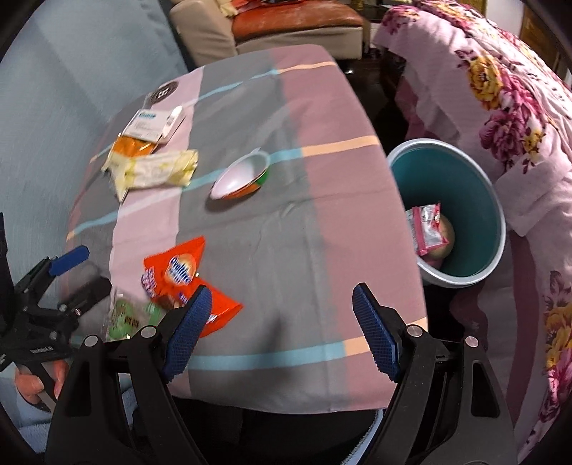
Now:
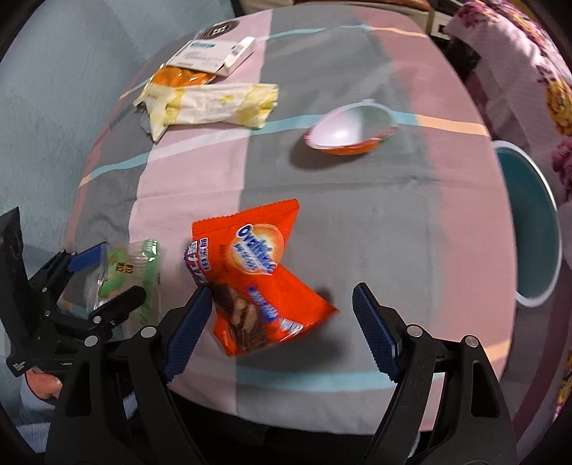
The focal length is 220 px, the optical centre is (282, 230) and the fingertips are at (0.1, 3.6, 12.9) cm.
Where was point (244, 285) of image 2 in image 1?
[176, 293]
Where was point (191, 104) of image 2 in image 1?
[141, 171]
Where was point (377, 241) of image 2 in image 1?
[264, 255]
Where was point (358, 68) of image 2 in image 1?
[259, 118]
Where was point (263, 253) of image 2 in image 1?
[183, 272]
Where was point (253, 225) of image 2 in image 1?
[178, 256]
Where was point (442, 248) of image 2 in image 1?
[321, 252]
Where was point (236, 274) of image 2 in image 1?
[171, 287]
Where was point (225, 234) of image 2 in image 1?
[163, 264]
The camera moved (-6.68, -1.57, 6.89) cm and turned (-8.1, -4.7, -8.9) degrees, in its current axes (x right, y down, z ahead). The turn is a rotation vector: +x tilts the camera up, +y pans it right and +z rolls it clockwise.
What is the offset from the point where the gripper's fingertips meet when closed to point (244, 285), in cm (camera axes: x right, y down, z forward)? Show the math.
Same point in image 1: (176, 293)
Lens distortion: too large to triangulate
Depth by eye ≈ 11.4 cm
Right of the camera = (x - centre x) · depth / focal length = (244 - 282) · 11.4 / 220 = -2.0 cm
Down from the camera = (y - centre y) · depth / focal length = (285 - 230) · 11.4 / 220 = 2.9 cm
From the fingertips = (right, down, depth) - fingertips = (-2.0, 2.9, 11.4) - (0.1, 3.6, 12.9) = (-2.1, -0.7, -1.5) cm
Between the fingers? maybe
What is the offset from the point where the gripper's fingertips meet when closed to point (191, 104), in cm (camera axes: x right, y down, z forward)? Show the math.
Same point in image 1: (141, 171)
Lens distortion: too large to triangulate
Depth by eye ≈ 19.8 cm
Right of the camera ≈ -10.0 cm
Down from the camera ≈ -13.9 cm
From the fingertips = (right, down, depth) - fingertips = (-10.0, -13.9, 19.8) - (0.1, 3.6, 12.9) = (-10.1, -17.5, 6.9) cm
Between the fingers? no
